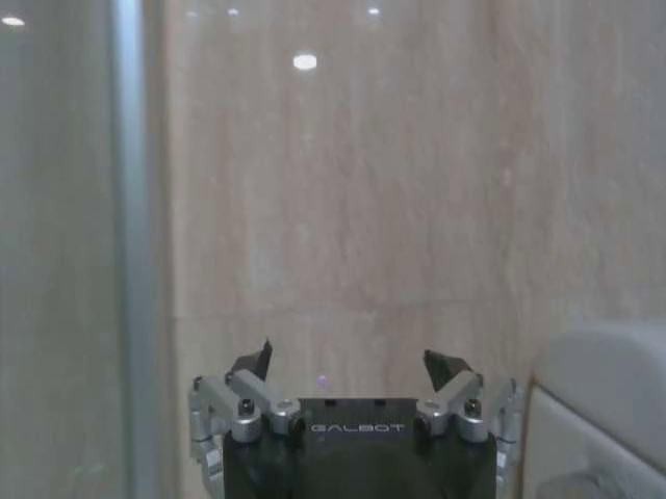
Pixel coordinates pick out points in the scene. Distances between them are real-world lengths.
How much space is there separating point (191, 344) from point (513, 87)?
1.136 ft

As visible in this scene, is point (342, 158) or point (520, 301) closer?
point (342, 158)

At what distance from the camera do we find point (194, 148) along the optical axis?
0.31 meters

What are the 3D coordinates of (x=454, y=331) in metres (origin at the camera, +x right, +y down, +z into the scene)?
(0.110, 0.051, 0.313)

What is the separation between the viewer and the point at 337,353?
0.966 ft

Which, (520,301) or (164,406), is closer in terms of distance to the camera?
(164,406)

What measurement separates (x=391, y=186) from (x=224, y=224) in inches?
6.06

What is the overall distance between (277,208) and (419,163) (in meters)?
0.14

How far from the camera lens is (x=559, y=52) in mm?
323

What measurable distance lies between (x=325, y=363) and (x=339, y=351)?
0.57 inches

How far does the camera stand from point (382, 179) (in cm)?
30.9

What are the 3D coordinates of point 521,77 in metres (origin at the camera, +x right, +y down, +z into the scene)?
(0.179, -0.130, 0.320)

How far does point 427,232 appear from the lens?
306 mm

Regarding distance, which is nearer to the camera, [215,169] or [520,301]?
[215,169]

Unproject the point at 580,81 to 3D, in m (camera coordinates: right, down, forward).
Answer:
(0.237, -0.128, 0.322)

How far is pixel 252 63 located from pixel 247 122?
0.04 meters

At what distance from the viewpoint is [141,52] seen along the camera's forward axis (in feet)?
1.12

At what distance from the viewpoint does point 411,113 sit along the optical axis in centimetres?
31.5

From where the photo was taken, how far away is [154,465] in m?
0.28

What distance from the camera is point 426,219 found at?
0.31 meters

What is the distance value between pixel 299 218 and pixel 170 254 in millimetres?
116
